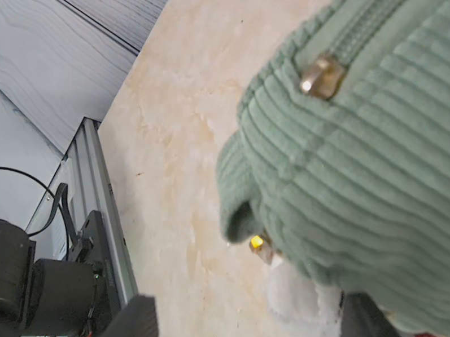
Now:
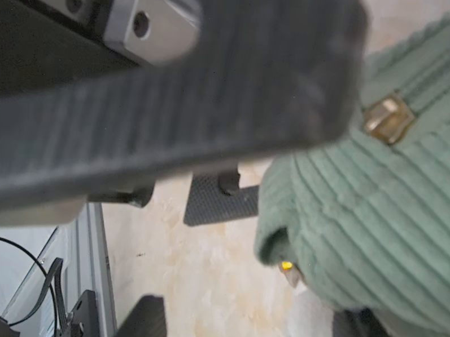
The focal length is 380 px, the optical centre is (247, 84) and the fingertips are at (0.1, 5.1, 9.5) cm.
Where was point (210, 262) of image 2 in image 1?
[203, 166]
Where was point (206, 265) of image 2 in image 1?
[199, 169]
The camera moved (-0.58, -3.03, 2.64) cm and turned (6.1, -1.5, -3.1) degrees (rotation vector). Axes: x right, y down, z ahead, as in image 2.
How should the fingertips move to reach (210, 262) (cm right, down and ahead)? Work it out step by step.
In image 1: (203, 166)
Lens distortion: small, but non-square pixels can throw off triangulation
Estimated depth ≈ 29.7 cm
Right of the camera ≈ -2.9 cm
Down from the camera ≈ 12.9 cm
From the fingertips = (right, down, depth) - fingertips = (-2.9, 12.9, 29.7) - (0.1, 5.1, 9.5) = (-3.0, 7.8, 20.2) cm
Between the fingers? no
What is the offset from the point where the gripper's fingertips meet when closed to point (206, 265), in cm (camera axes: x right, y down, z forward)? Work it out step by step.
In image 1: (199, 169)
Lens distortion: small, but non-square pixels can throw off triangulation
Estimated depth ≈ 30.1 cm
Right of the camera ≈ -3.3 cm
Down from the camera ≈ 13.3 cm
From the fingertips = (right, down, depth) - fingertips = (-3.3, 13.3, 30.1) - (0.1, 5.1, 9.5) = (-3.4, 8.2, 20.6) cm
Between the fingers? no
